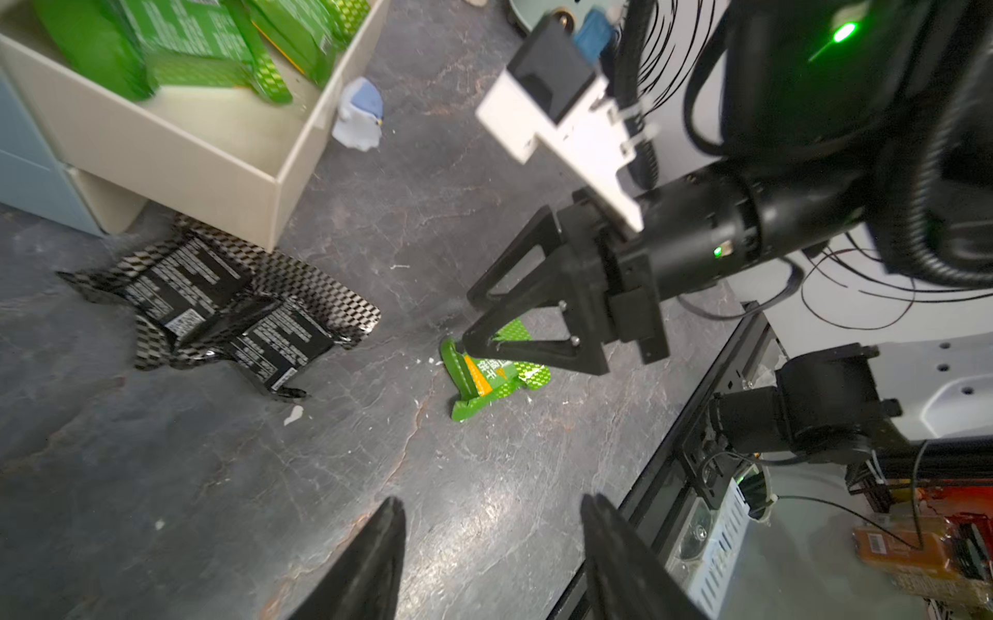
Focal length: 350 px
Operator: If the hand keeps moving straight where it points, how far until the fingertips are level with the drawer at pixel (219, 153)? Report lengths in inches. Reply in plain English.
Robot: About 2.6 inches.
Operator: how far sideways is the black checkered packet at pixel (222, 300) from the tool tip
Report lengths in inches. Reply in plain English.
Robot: Around 5.5 inches left.
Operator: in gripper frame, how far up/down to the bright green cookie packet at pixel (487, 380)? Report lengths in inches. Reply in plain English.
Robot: Go 2.5 inches down.
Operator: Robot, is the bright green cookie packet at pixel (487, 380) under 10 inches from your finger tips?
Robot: yes
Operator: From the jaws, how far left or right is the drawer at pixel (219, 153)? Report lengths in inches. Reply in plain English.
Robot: Close to 3.6 inches left.
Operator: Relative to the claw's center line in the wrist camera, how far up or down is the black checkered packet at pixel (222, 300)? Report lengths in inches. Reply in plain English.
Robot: Target offset 0.5 inches up.
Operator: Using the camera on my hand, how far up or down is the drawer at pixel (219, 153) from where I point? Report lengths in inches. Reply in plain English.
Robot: Target offset 3.2 inches up.
